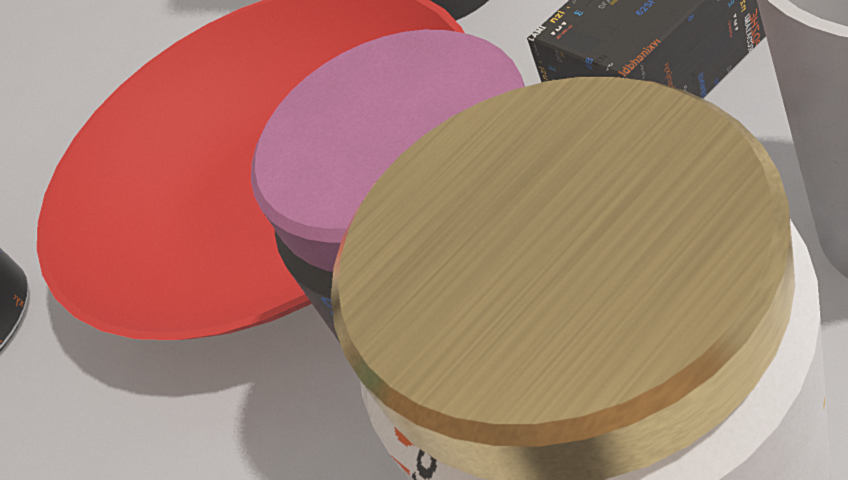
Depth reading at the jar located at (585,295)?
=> Estimated at 12.9 centimeters.
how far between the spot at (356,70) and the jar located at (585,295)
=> Best guess: 11.7 centimeters.
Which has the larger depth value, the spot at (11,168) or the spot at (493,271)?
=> I think the spot at (11,168).
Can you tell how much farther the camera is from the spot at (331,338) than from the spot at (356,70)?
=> Looks like 10.5 centimeters.
